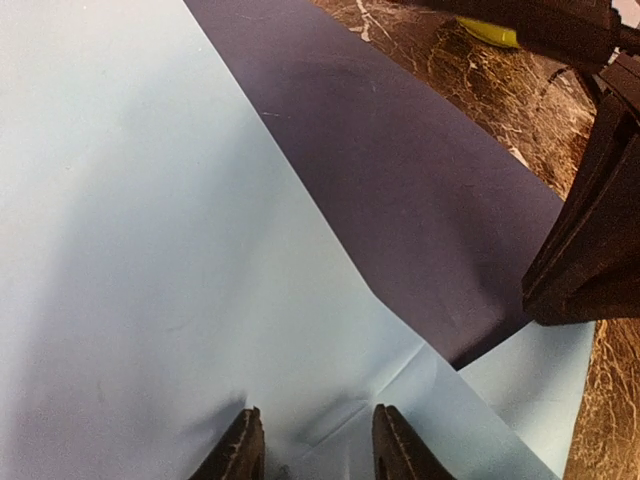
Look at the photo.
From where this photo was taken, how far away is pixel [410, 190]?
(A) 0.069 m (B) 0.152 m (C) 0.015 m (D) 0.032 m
(B)
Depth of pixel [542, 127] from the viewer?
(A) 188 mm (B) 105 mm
(A)
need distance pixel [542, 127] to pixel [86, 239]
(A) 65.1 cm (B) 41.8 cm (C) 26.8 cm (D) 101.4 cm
(C)
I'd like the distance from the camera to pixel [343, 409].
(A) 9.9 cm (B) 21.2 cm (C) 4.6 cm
(A)
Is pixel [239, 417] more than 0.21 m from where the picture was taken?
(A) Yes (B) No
(B)
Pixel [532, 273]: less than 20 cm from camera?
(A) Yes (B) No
(A)
